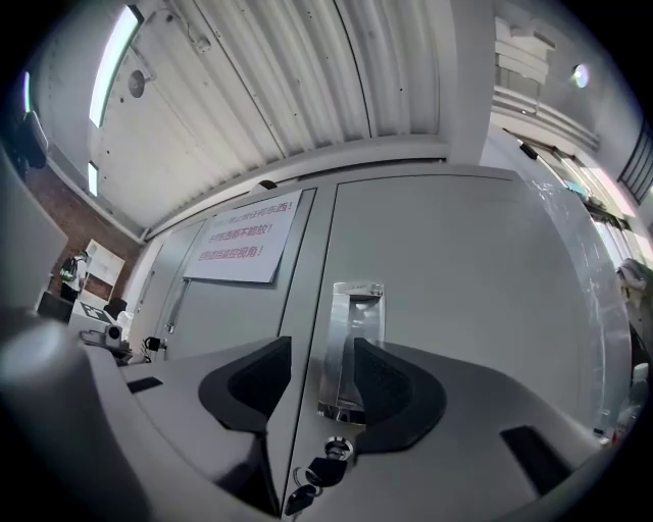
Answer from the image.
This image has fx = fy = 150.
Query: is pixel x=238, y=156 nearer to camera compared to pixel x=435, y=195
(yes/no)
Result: no
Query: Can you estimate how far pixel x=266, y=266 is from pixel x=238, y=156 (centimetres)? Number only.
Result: 158.3
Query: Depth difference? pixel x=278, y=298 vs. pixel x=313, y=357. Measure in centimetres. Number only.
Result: 3.5
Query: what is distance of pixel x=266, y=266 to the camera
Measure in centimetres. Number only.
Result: 16.4
